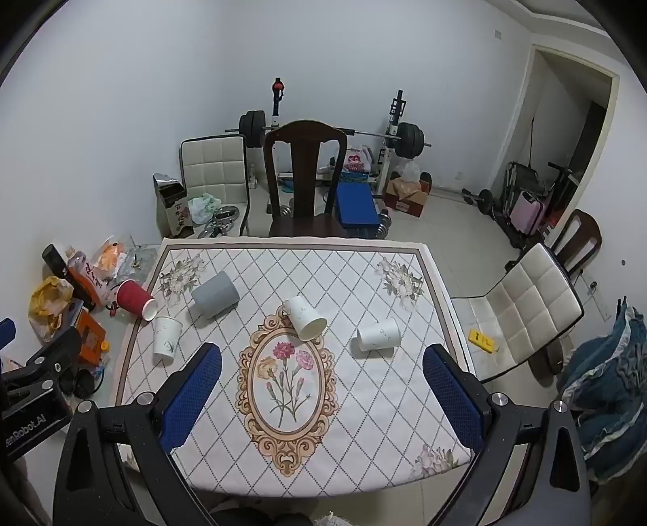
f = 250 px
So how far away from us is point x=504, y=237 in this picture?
2.22 m.
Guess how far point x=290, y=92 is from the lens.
1.70 m.
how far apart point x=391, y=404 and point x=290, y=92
2.24 m.
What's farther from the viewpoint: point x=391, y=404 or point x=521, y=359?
Point x=521, y=359.
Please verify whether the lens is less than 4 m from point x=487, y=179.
Yes.
